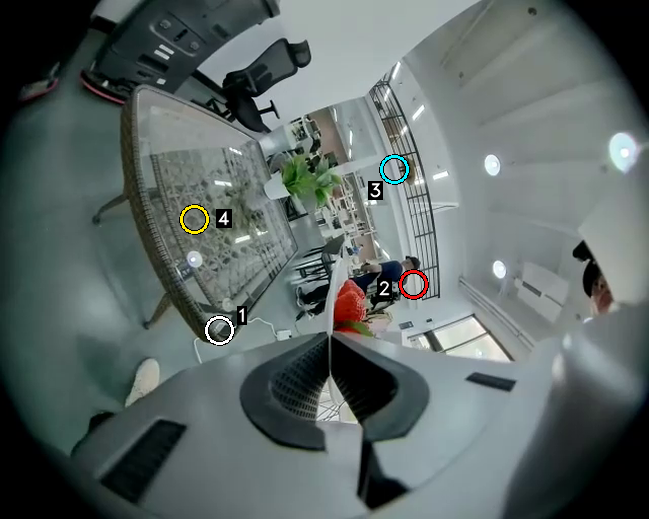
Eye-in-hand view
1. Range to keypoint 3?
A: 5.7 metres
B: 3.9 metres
B
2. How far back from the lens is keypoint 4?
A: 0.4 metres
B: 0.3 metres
B
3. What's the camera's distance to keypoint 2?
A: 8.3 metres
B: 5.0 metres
B
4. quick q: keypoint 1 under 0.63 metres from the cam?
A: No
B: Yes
B
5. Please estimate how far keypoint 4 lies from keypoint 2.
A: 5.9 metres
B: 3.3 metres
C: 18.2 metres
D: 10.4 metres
A
